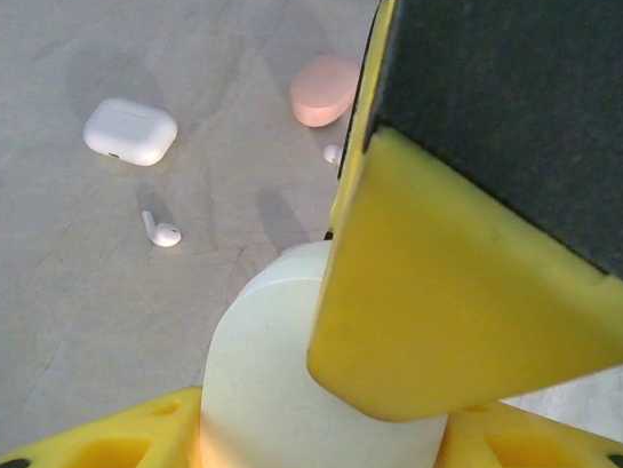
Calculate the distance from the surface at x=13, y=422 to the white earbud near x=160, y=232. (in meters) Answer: Around 0.127 m, point to point.
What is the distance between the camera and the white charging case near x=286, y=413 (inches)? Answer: Estimated at 2.6 in.
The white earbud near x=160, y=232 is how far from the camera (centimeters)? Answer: About 27.8 cm from the camera.
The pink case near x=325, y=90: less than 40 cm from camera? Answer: yep
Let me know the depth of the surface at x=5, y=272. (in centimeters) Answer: Its depth is about 27.3 cm.
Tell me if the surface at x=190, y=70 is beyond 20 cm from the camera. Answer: yep
